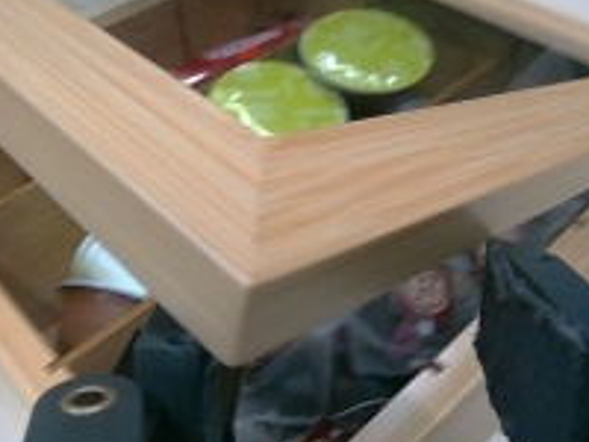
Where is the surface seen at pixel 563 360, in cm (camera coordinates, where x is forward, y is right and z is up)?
(7.2, 3.1, -1.6)

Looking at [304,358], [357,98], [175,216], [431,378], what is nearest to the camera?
[175,216]

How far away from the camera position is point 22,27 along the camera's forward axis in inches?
4.20

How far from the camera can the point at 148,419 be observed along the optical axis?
6.9 cm

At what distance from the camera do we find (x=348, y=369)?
195mm

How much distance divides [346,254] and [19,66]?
0.06m

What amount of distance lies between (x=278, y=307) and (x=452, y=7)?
241 mm

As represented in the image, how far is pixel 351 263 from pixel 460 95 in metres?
0.19

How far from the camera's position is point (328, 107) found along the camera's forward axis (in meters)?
0.25

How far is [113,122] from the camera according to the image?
0.09 metres

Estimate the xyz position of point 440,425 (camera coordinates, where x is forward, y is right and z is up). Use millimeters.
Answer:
(152, 35, -50)

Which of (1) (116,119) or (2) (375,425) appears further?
(2) (375,425)

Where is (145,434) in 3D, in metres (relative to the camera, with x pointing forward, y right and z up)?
(0.064, -0.015, -0.022)

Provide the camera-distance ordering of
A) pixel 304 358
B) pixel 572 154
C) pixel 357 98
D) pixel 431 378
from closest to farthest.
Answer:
pixel 572 154, pixel 431 378, pixel 304 358, pixel 357 98

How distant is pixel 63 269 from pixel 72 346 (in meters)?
0.04

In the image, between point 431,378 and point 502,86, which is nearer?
point 431,378

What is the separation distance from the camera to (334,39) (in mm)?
264

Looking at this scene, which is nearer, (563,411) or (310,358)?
(563,411)

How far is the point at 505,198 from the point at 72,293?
15.1 cm

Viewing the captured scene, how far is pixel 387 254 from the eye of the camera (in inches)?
3.23

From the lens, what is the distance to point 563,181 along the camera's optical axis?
0.13 metres

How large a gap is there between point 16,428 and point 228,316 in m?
0.20

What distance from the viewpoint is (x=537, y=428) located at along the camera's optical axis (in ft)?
0.26
